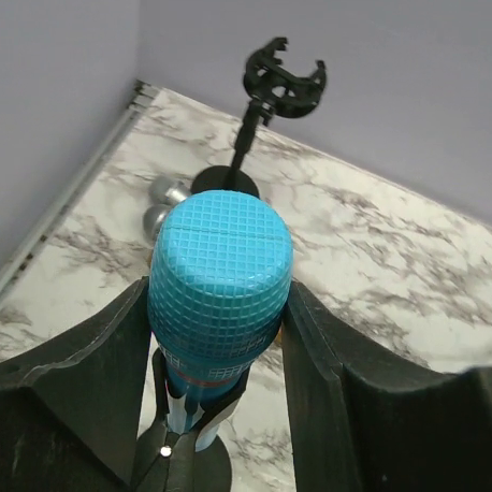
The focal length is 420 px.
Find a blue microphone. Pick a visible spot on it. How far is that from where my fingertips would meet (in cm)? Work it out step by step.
Where the fingertips would meet: pixel (222, 292), depth ~ 14.9 cm
Blue microphone: pixel (221, 261), depth ~ 10.9 cm
Forward = object depth - fingertip depth = 10.9 - 14.9 = -4.0 cm
Right of the fingertips ~ 0.2 cm
Down from the fingertips ~ -1.3 cm
Total distance = sqrt(forward**2 + right**2 + down**2) = sqrt((-4.0)**2 + 0.2**2 + (-1.3)**2) = 4.2 cm
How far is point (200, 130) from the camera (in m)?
0.72
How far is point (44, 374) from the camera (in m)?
0.07
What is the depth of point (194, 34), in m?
0.68
